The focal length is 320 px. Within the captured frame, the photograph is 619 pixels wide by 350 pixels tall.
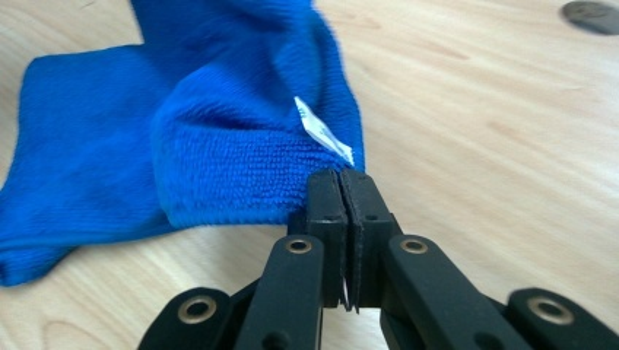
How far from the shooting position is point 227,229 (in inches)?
6.43

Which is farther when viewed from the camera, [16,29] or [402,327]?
[16,29]

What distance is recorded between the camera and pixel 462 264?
0.148m

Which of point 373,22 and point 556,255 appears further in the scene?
point 373,22

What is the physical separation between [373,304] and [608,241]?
146 mm

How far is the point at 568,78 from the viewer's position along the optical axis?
21.3 cm

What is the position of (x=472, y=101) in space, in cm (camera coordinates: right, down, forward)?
(10.6, -4.8, 20.6)

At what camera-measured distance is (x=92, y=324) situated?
0.462ft

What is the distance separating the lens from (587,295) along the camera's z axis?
13.8 centimetres

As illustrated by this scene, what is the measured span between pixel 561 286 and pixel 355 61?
0.180 metres

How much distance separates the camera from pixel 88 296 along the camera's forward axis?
0.484 feet

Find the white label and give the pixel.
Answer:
(321, 131)

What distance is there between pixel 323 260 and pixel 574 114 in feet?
0.702

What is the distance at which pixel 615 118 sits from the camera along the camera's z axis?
0.629 feet

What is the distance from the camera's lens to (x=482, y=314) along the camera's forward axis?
1.97 inches

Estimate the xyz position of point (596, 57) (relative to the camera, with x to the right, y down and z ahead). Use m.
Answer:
(0.203, -0.083, 0.223)

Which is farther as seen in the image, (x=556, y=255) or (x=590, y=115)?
(x=590, y=115)

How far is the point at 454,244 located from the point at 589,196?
0.079 metres
